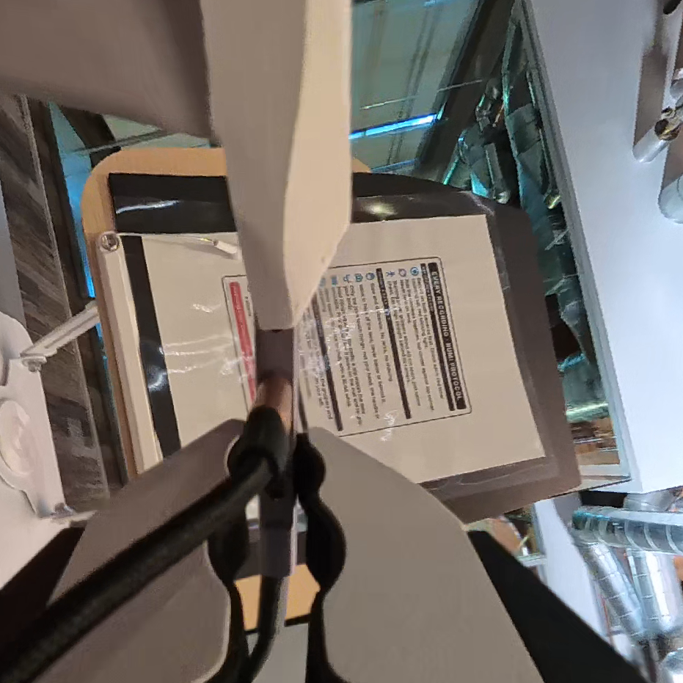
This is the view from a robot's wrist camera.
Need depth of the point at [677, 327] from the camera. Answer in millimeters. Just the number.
2892

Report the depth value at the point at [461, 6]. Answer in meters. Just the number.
4.707

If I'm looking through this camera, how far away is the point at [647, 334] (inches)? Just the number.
113.3

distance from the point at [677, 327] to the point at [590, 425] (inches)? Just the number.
55.2

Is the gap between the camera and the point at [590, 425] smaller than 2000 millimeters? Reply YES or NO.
NO

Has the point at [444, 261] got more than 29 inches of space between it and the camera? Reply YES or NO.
NO

